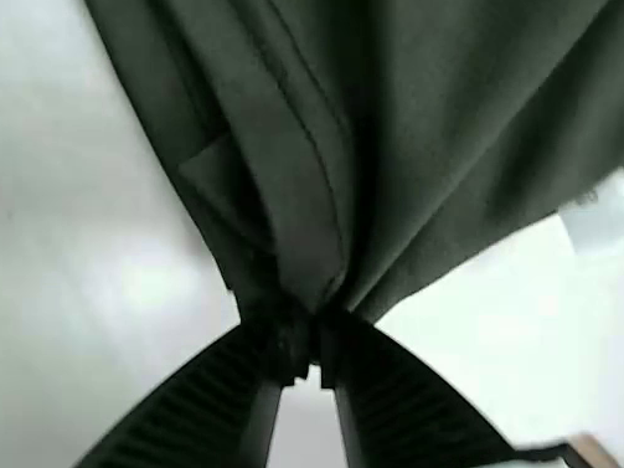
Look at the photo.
Not the pixel distance, the real one: how far is the surface at (x=361, y=15) from the surface at (x=360, y=435)? Round it. Reply in plain English.
=> Straight line: 3 inches.
Which one is deeper in the image, the white tag near (x=597, y=215) or the surface at (x=509, y=11)? Reply in plain English.
=> The white tag near (x=597, y=215) is farther.
What's the depth of the surface at (x=360, y=435) in this frame? Round it. Reply in plain English.
=> The depth is 4 inches.
depth check: the surface at (x=248, y=111) beyond the surface at (x=40, y=319)? True or false?
=> False.
